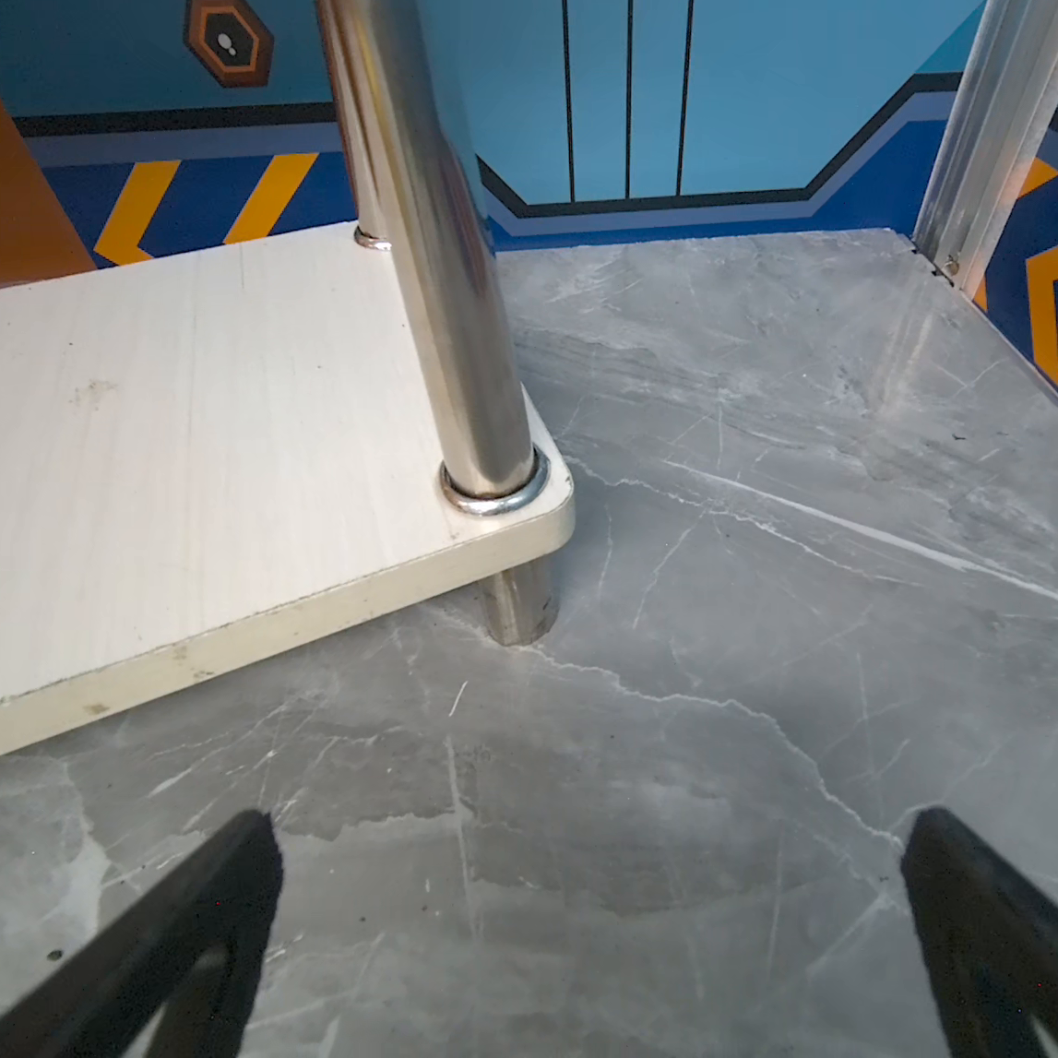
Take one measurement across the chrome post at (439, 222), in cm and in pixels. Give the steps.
Actual span ~ 1.9 cm
Endpoints: (384, 238), (478, 211)
Apparent span = sqrt((478 - 384)**2 + (238 - 211)**2) = 98 px
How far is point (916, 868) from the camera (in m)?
0.095
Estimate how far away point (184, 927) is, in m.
0.071
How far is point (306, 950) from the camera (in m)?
0.158
